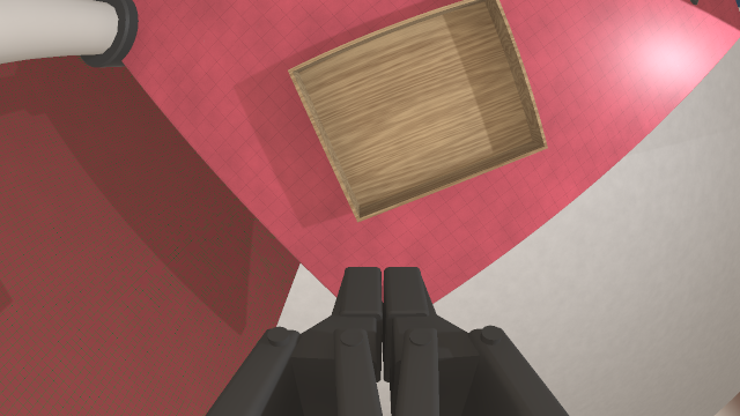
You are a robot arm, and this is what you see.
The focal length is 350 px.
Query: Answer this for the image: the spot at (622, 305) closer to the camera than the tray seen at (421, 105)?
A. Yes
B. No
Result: B
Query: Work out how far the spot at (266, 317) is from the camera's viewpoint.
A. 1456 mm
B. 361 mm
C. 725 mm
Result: C
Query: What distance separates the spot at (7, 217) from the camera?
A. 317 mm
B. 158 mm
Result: A
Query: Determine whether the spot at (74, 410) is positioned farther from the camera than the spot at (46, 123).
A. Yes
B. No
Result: B
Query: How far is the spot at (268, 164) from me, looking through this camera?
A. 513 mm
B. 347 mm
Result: B
